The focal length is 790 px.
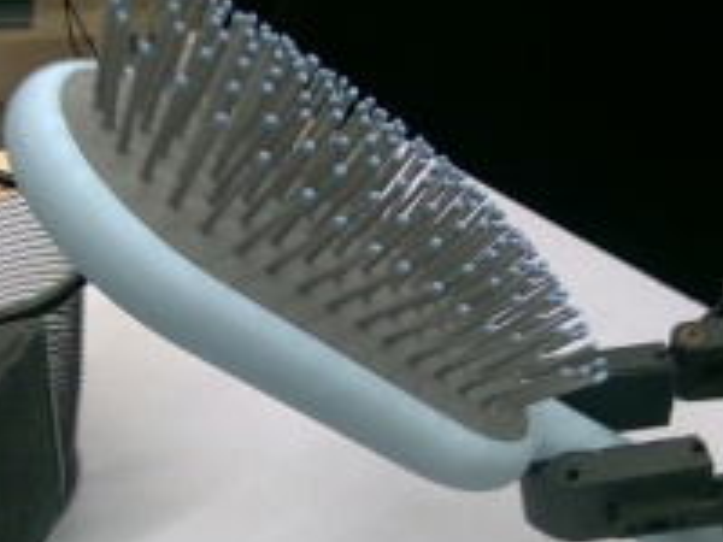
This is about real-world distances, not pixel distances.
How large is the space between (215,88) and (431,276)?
4.8 cm

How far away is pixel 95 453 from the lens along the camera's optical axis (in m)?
0.287

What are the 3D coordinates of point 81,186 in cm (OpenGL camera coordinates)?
(-4.2, 1.3, -11.6)

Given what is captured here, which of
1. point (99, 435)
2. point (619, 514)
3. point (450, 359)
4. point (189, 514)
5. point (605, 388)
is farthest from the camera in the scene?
point (99, 435)

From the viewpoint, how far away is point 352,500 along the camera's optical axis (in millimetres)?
296

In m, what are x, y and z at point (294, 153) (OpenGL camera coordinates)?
(-0.011, 0.019, -0.130)

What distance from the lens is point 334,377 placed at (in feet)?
0.409

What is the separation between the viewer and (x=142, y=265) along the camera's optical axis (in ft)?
0.370

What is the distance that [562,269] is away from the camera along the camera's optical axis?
1.630 feet

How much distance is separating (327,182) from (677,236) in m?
1.261

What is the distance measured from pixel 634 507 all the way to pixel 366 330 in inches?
3.26

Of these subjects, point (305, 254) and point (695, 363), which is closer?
point (305, 254)

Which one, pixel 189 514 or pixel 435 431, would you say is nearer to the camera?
pixel 435 431

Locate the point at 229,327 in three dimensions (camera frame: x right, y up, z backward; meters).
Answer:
(-0.020, -0.008, -0.117)

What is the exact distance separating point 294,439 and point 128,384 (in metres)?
0.073

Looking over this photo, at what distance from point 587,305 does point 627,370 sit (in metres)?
0.277

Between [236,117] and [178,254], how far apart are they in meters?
0.025

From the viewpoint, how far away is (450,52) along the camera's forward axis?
4.985ft

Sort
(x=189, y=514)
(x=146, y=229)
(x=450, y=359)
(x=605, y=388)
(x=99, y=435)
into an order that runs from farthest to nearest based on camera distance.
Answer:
(x=99, y=435) → (x=189, y=514) → (x=605, y=388) → (x=450, y=359) → (x=146, y=229)

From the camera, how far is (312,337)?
0.124m

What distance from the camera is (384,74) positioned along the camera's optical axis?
1619 millimetres

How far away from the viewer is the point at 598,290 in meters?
0.483
